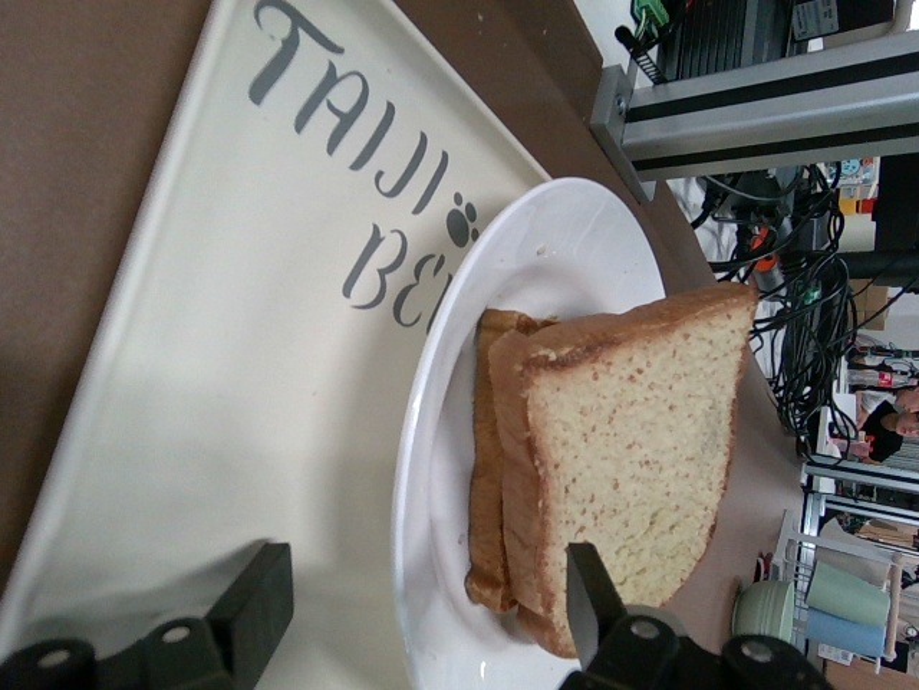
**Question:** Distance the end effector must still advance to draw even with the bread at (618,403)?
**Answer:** around 3.3 centimeters

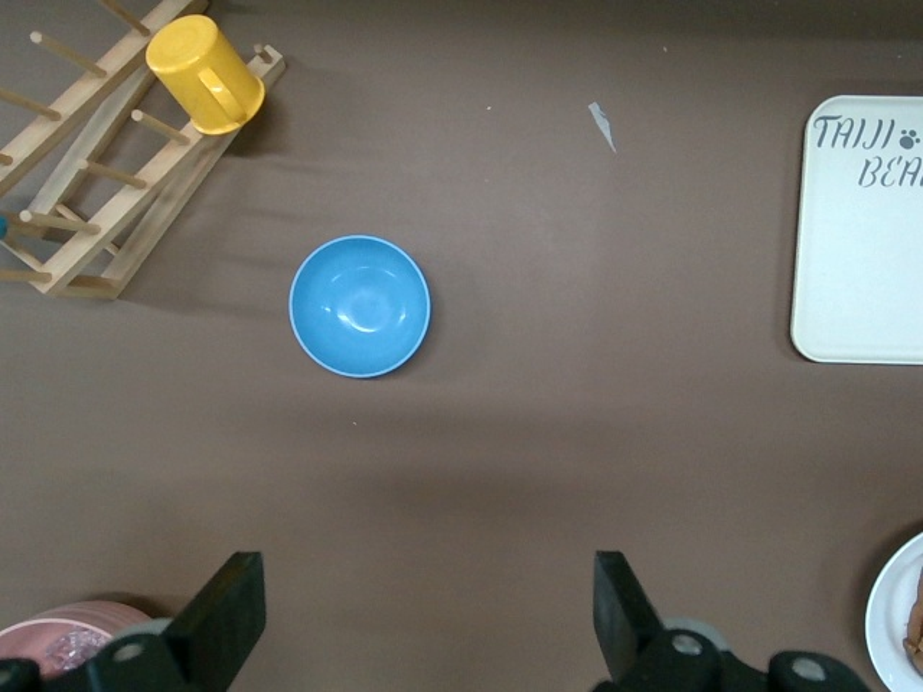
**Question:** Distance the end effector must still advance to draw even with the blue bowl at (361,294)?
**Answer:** around 40.8 centimeters

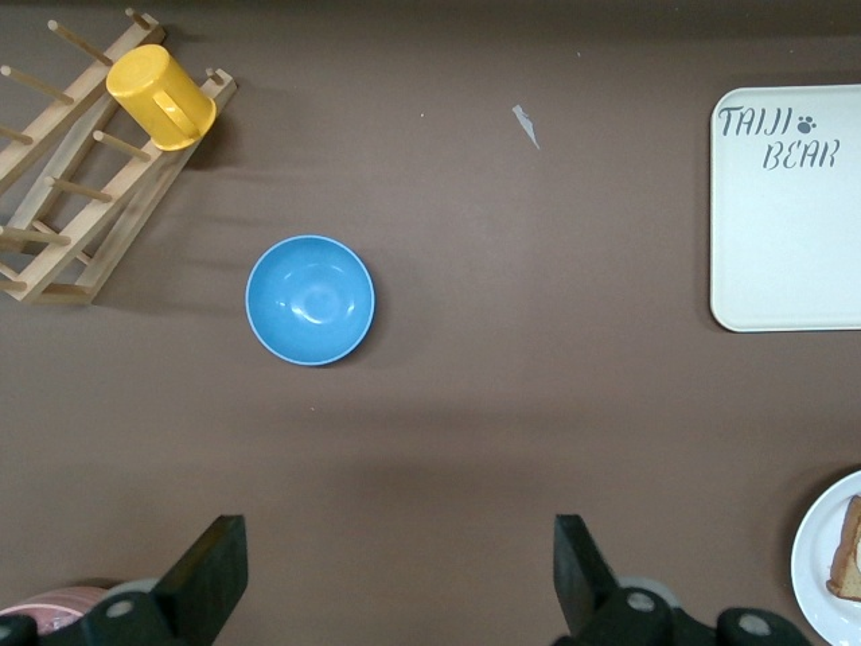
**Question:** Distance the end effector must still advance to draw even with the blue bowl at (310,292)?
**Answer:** around 41.6 centimeters

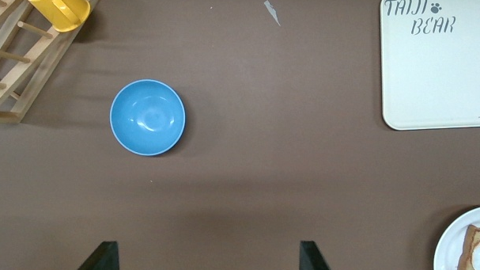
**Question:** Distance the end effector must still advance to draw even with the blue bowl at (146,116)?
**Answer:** around 41.8 centimeters

